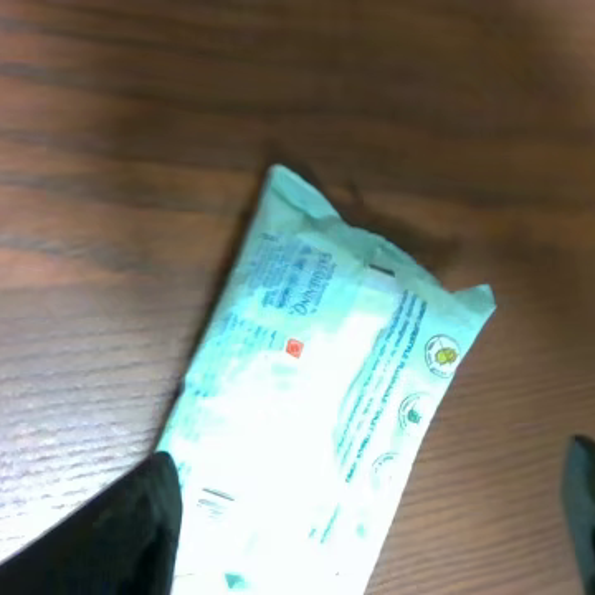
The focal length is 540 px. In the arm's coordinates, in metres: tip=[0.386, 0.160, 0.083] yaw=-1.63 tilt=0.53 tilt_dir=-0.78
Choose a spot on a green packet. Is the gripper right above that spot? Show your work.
Green packet: pixel (339, 337)
Spot straight below the gripper: (277, 405)
Gap right in the picture ≈ 0.017 m
Gap up in the picture ≈ 0.020 m
Picture right, in the arm's axes = (cos(yaw), sin(yaw)) = (cos(-1.63), sin(-1.63)) = (-0.059, -0.998)
Picture up, in the arm's axes = (-sin(yaw), cos(yaw)) = (0.998, -0.059)
Move = gap right * picture right + gap up * picture up = 0.017 * (-0.059, -0.998) + 0.020 * (0.998, -0.059) = (0.019, -0.018) m
Target = tip + move = (0.386, 0.160) + (0.019, -0.018) = (0.405, 0.142) m
Length of the move = sqrt(0.019^2 + (-0.018)^2) = 0.026 m
Lined up (within 0.02 m)? 0.026 >= 0.02, so no
